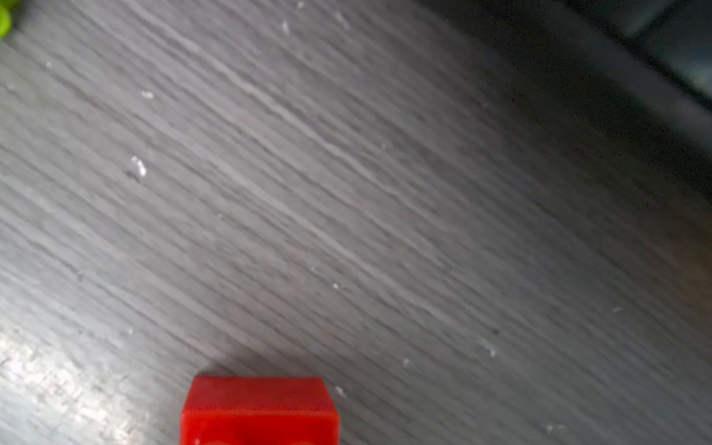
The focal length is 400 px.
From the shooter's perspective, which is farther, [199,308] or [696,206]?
[696,206]

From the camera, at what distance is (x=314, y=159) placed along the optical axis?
9.2cm

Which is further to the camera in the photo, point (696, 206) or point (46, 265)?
point (696, 206)

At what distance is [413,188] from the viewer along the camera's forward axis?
0.319 ft

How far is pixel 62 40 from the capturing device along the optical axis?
0.261 ft

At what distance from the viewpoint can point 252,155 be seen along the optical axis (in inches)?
3.50

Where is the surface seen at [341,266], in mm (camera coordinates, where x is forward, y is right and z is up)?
(93, -4, -10)

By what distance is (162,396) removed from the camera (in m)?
0.084

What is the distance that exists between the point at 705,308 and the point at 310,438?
0.099 meters

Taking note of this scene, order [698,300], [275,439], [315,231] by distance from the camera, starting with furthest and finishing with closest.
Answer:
[698,300]
[315,231]
[275,439]

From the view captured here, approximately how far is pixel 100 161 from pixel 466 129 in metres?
0.083

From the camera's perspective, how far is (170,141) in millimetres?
85

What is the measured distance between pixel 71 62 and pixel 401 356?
3.83 inches

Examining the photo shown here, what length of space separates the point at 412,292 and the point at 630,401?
59 mm

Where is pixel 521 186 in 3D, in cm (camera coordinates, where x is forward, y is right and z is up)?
(10.3, 3.6, 0.7)

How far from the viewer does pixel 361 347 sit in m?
0.095

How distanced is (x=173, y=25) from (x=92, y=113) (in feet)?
0.084

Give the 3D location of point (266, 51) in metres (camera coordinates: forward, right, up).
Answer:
(0.090, -0.020, 0.035)

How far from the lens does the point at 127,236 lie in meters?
0.082

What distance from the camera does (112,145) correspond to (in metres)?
0.082

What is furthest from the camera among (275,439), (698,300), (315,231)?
(698,300)

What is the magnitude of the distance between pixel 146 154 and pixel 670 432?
0.457 ft
